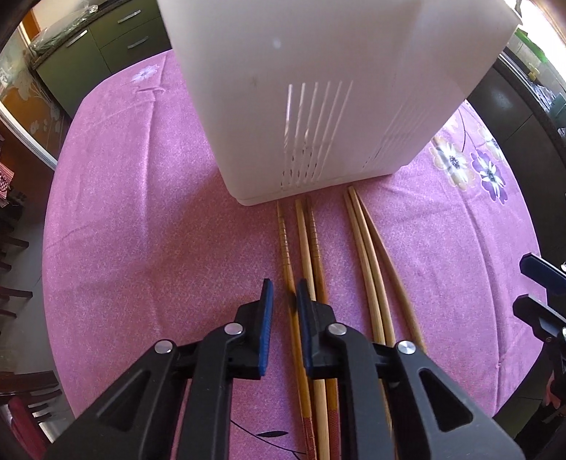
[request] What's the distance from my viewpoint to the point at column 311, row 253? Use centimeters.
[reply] 14.1 centimeters
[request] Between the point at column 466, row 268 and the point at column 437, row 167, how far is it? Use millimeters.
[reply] 97 millimeters
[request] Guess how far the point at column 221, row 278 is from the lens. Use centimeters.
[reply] 13.5 centimeters
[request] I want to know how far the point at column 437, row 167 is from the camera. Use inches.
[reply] 6.7 inches
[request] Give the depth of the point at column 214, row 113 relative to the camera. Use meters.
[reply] 0.064 meters
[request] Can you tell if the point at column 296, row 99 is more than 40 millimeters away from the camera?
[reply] yep
